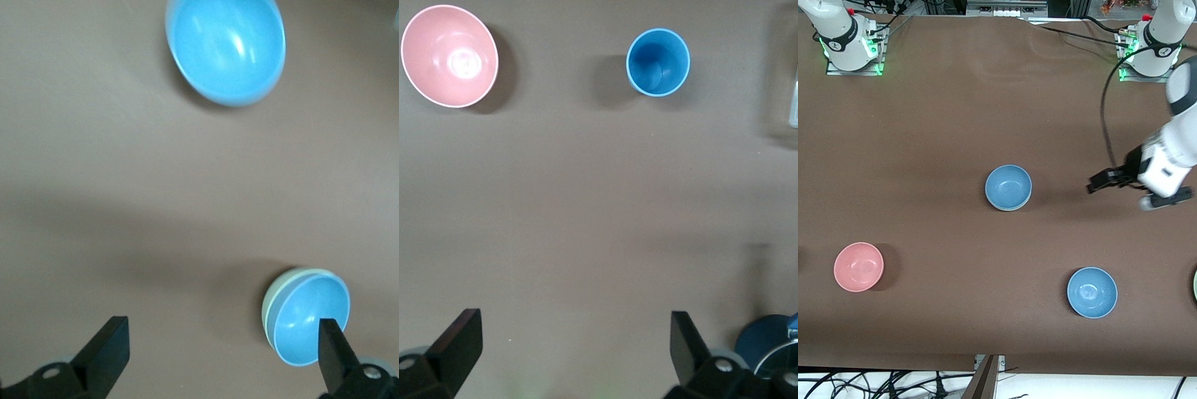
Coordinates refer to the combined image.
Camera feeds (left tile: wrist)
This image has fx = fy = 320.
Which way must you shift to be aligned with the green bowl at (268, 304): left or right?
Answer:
right
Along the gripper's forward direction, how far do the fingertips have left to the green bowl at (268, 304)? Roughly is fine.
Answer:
around 11 inches
